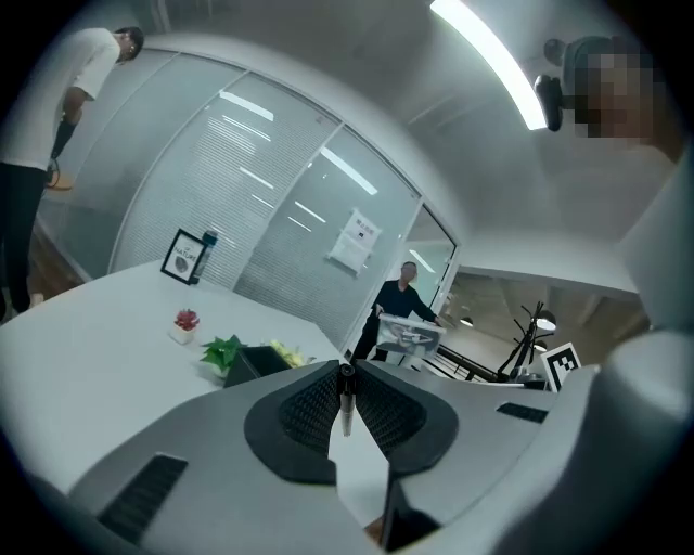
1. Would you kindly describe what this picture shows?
A wide-angle view past a gripper shows a white table with small plants and a framed picture, with people standing around an office that has glass partitions.
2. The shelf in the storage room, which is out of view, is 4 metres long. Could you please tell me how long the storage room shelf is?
The storage room shelf is 4 metres long.
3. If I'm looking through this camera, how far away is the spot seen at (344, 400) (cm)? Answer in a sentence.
The depth is 10 cm.
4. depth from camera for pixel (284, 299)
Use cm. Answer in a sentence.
It's roughly 122 cm from the lens.
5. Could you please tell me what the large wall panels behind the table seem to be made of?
They seem to be made of glass.
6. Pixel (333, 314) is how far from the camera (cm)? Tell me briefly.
Somewhere near 141 cm.
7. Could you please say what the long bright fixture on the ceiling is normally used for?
It is normally used for lighting the room.
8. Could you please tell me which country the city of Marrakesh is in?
Marrakesh is in Morocco.
